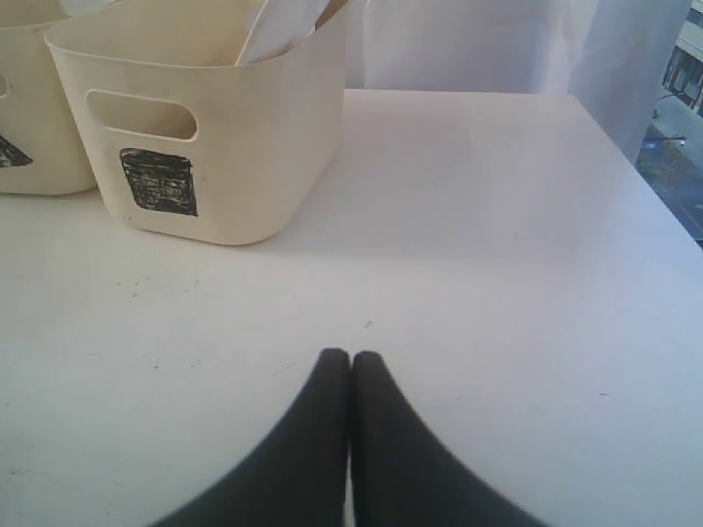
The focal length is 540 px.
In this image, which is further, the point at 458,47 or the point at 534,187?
the point at 458,47

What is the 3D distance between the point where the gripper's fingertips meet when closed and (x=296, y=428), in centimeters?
3.9

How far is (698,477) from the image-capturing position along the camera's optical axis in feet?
0.832

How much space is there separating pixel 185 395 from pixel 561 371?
0.209 meters

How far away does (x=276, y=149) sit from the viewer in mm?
370

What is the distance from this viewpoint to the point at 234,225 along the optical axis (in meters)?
0.391

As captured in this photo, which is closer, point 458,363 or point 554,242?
point 458,363

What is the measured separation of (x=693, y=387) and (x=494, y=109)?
0.421 metres

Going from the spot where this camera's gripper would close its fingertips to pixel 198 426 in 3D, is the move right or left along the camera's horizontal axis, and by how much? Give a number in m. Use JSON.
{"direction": "left", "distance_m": 0.077}

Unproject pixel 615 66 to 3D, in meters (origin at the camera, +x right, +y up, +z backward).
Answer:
(0.371, 0.244, -0.763)

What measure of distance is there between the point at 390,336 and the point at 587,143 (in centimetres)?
36.4

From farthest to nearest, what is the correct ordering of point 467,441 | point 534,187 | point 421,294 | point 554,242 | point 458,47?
point 458,47, point 534,187, point 554,242, point 421,294, point 467,441

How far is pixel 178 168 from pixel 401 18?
0.467m

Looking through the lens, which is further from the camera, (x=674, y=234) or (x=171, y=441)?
(x=674, y=234)

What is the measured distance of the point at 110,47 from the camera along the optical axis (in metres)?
0.400

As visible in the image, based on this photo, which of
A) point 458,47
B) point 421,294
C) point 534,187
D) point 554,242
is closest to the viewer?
point 421,294

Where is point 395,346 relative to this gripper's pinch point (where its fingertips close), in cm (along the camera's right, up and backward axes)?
(2.8, -3.1, -20.3)

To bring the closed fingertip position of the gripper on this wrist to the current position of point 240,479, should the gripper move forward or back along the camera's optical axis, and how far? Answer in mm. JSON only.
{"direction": "back", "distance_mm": 52}

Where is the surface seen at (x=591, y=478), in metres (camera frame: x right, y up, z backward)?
(0.112, -0.110, -0.254)

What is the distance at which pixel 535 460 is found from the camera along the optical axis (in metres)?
0.261

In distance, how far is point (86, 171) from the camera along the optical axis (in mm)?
452

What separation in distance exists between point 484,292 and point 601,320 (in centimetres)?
7.2

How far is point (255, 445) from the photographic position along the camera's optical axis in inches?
10.54

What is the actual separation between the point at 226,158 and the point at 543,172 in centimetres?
30.8

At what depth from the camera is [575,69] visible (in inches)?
30.29

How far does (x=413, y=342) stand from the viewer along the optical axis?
1.073ft

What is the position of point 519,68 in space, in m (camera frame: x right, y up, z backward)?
(0.237, 0.243, -0.765)
